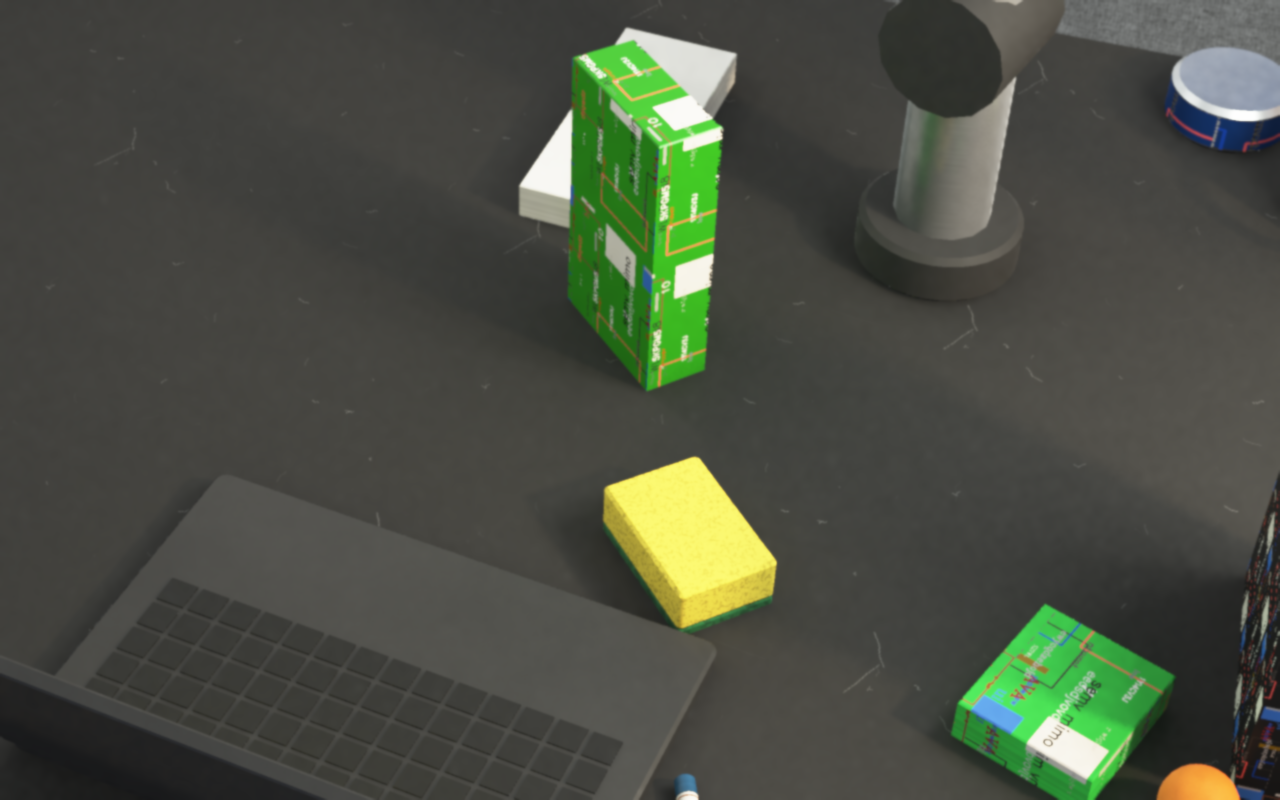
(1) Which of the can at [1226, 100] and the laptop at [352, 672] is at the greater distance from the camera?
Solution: The can
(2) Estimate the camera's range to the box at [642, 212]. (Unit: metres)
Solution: Approximately 1.25 m
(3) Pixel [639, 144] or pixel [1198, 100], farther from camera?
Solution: Pixel [1198, 100]
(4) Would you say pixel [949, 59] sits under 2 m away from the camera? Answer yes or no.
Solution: Yes
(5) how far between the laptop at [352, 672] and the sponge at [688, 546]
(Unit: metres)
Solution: Approximately 0.19 m
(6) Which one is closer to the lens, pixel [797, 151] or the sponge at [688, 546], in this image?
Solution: The sponge at [688, 546]
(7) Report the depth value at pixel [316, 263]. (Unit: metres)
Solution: Approximately 1.41 m
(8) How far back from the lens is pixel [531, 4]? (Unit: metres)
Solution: Approximately 1.63 m
